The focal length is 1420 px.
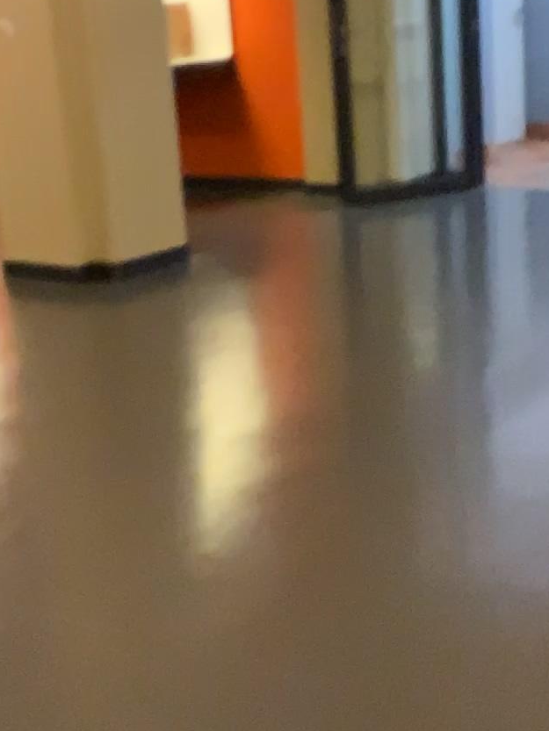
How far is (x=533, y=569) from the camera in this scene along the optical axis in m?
3.41

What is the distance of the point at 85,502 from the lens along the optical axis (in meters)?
3.99

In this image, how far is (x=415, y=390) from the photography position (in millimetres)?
4858

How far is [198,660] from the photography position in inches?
120

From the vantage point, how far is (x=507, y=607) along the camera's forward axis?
10.5 ft

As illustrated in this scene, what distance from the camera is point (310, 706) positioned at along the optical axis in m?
2.82

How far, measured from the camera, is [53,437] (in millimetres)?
4567

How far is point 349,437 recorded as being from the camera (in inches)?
174
